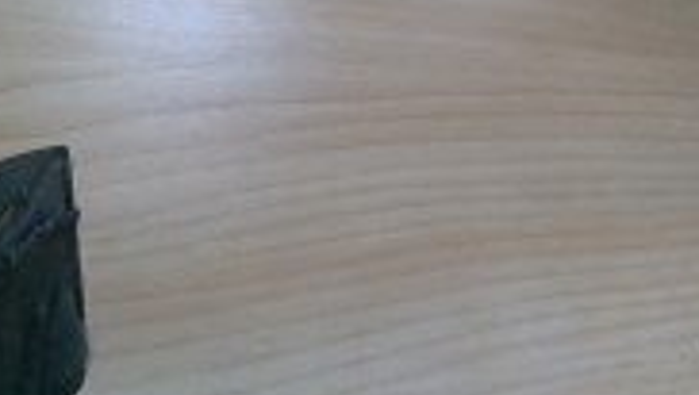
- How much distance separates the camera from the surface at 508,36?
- 247 mm
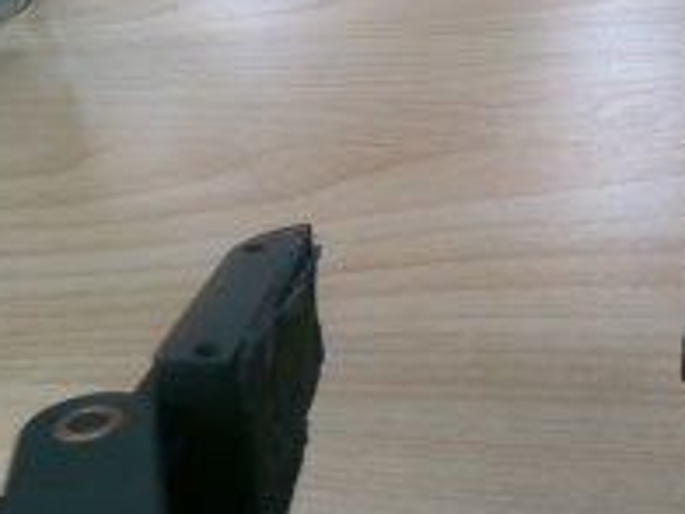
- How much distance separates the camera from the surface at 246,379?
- 73 mm
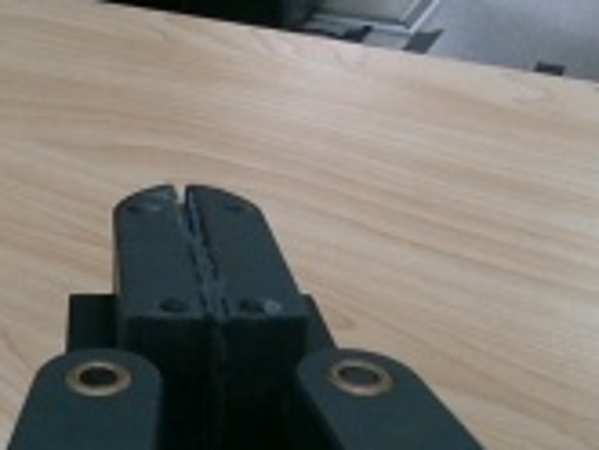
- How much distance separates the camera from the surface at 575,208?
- 335 mm
